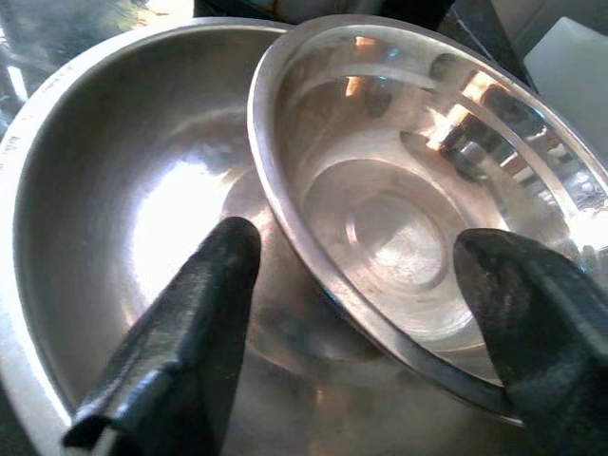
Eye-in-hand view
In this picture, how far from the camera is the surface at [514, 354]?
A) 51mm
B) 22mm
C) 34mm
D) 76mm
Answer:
D
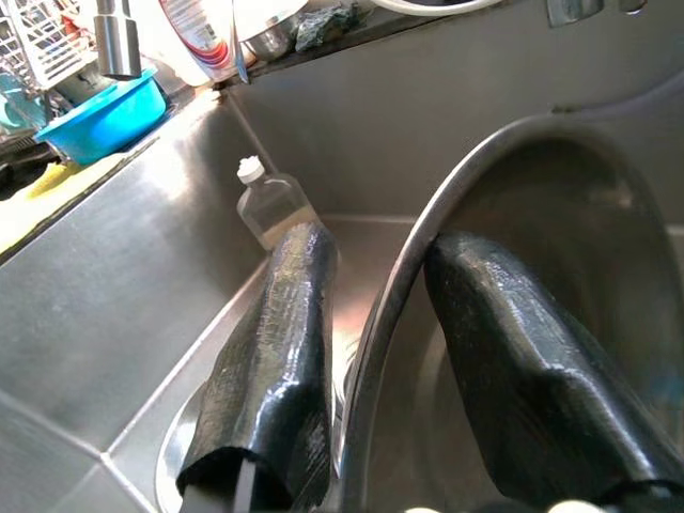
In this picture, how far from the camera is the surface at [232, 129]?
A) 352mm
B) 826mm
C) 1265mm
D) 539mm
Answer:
D
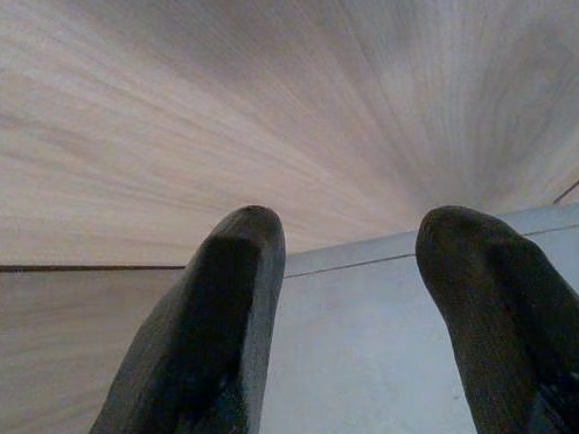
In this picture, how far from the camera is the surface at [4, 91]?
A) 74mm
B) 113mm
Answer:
B
